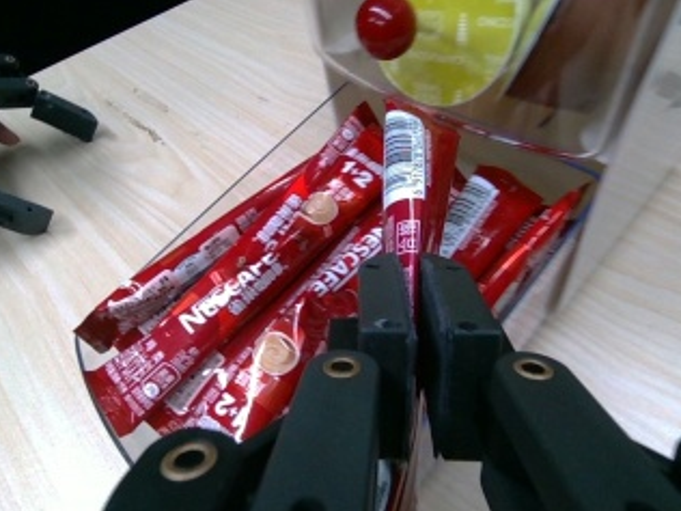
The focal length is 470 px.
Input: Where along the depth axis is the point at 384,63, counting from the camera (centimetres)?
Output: 16.2 cm
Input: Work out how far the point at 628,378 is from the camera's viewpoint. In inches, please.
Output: 7.6 in
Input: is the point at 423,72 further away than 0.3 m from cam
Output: no
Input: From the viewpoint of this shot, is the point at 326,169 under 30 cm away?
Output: yes
